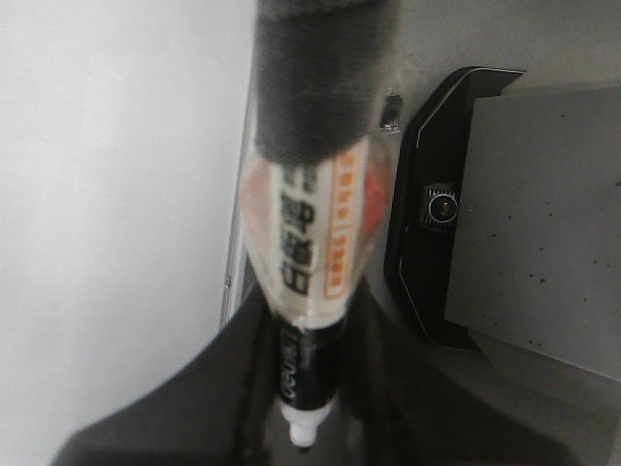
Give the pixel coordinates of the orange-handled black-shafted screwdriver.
No orange-handled black-shafted screwdriver in view, so I can't say.
For the marker at 310,243 and the spot at 124,114, whose distance to the camera is larger?
The spot at 124,114.
